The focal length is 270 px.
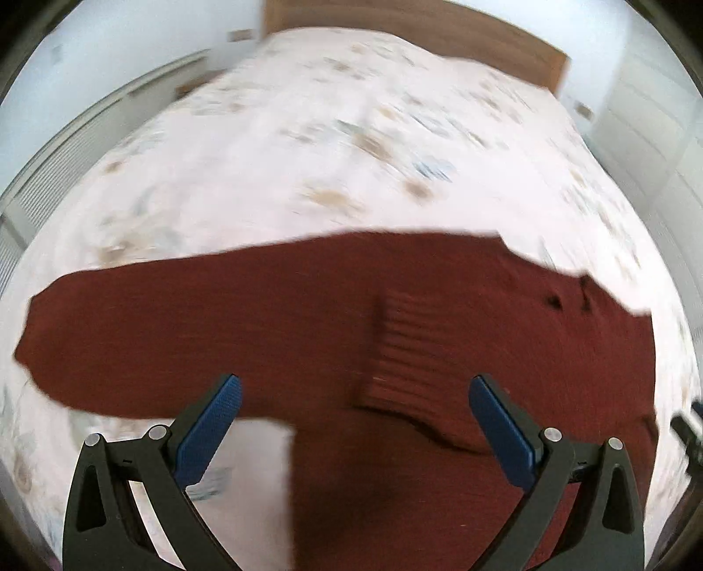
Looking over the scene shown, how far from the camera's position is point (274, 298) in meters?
0.220

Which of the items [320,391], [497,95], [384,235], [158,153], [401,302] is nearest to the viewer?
[320,391]

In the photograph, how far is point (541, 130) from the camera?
26.69 inches

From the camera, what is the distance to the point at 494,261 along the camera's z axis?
0.262m

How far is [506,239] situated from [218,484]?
40.5cm

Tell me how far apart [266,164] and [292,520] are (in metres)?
0.412

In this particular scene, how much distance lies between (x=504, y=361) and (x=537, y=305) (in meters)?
0.089

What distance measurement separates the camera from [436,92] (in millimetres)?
653

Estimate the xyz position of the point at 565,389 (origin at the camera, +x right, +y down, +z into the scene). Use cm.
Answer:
(21.6, 10.0, 20.1)

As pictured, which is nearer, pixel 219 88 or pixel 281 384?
pixel 281 384

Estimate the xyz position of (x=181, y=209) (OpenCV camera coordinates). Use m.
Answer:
(-0.224, -0.107, 0.279)

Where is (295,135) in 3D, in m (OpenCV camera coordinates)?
(-0.101, -0.266, 0.391)

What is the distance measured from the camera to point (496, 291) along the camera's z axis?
247 millimetres

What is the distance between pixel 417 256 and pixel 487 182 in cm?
24.8

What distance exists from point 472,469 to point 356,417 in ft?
0.345

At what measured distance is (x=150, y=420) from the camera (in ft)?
0.519

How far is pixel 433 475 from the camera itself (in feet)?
0.528

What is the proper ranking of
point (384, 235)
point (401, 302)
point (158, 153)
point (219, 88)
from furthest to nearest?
1. point (219, 88)
2. point (158, 153)
3. point (384, 235)
4. point (401, 302)

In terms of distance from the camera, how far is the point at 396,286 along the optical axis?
9.28 inches

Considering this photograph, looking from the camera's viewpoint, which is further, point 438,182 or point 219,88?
point 219,88

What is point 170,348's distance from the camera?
0.625 ft

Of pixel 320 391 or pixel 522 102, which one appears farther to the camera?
pixel 522 102

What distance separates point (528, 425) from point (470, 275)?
0.202 metres
